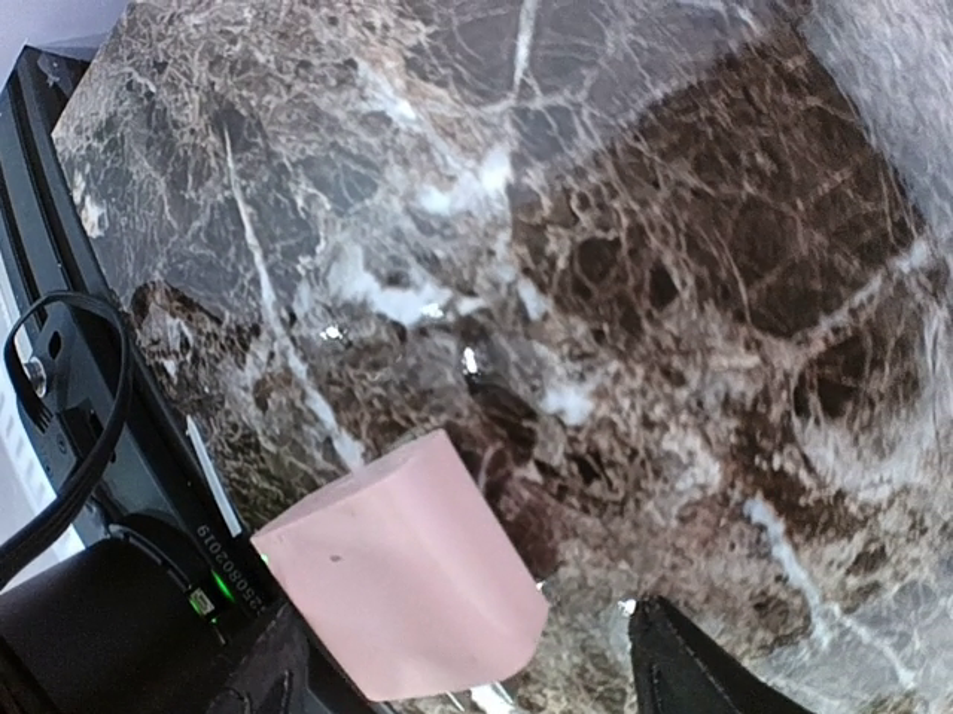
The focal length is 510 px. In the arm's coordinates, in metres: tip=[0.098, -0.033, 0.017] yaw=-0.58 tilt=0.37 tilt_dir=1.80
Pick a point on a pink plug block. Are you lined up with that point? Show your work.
Pink plug block: pixel (404, 573)
Going straight down, the gripper lands at: (476, 629)
Offset right in the picture ≈ -0.008 m
Offset up in the picture ≈ 0.023 m
Picture right, in the arm's axes = (cos(yaw), sin(yaw)) = (cos(-0.58), sin(-0.58)) = (0.836, -0.548)
Picture up, in the arm's axes = (-sin(yaw), cos(yaw)) = (0.548, 0.836)
Move = offset right * picture right + offset up * picture up = -0.008 * (0.836, -0.548) + 0.023 * (0.548, 0.836) = (0.006, 0.024) m
Goal = tip + move = (0.098, -0.033) + (0.006, 0.024) = (0.104, -0.009) m
Length of the move = sqrt(0.006^2 + 0.024^2) = 0.025 m
Lined up (within 0.02 m)? 0.025 >= 0.02, so no
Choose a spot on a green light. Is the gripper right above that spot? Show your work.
Green light: pixel (224, 585)
Going straight down, the gripper lands at: (476, 629)
Offset right in the picture ≈ -0.072 m
Offset up in the picture ≈ -0.010 m, ignoring height (the point only appears above the landing spot because of the viewpoint)
Picture right, in the arm's axes = (cos(yaw), sin(yaw)) = (cos(-0.58), sin(-0.58)) = (0.836, -0.548)
Picture up, in the arm's axes = (-sin(yaw), cos(yaw)) = (0.548, 0.836)
Move = offset right * picture right + offset up * picture up = -0.072 * (0.836, -0.548) + (-0.010) * (0.548, 0.836) = (-0.066, 0.031) m
Goal = tip + move = (0.098, -0.033) + (-0.066, 0.031) = (0.032, -0.002) m
Length of the move = sqrt((-0.066)^2 + 0.031^2) = 0.073 m
Lined up (within 0.02 m)? 0.073 >= 0.02, so no
